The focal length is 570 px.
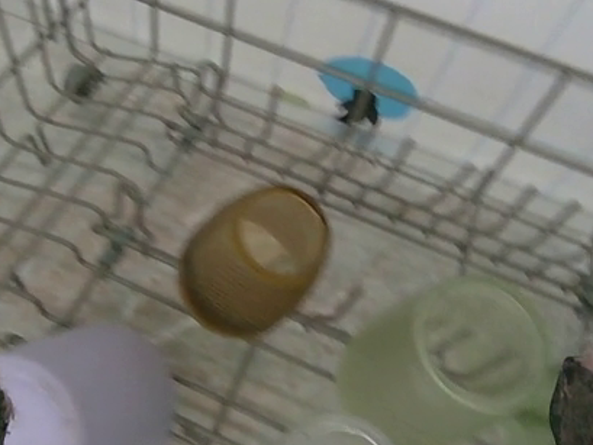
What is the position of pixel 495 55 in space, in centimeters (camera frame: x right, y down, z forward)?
(15.2, -12.8, 43.4)

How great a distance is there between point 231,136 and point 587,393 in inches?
16.36

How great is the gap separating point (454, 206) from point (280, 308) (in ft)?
0.803

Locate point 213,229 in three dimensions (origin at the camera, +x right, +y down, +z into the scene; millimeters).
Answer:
(-42, 3, 284)

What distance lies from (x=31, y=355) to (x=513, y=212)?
401 millimetres

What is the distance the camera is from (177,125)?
1.531 feet

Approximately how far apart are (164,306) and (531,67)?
1.061 ft

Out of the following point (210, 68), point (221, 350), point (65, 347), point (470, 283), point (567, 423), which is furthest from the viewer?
point (210, 68)

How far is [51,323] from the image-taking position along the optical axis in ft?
1.201

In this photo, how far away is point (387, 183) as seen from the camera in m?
0.485

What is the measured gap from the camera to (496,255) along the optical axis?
444 millimetres

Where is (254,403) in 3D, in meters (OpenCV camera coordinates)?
(-0.027, 0.113, 0.363)

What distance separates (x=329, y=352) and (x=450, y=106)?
23.5cm

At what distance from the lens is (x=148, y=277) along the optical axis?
1.297ft

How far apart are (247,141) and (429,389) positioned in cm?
29.2

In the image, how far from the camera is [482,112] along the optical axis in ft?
1.568

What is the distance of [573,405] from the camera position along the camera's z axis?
0.304ft

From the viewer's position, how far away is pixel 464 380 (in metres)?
0.235

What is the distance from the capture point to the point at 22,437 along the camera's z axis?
18.5 cm

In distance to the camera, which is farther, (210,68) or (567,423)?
(210,68)

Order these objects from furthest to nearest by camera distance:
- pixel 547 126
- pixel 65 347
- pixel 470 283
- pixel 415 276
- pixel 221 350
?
pixel 547 126
pixel 415 276
pixel 221 350
pixel 470 283
pixel 65 347

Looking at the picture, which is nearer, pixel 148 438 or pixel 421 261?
pixel 148 438
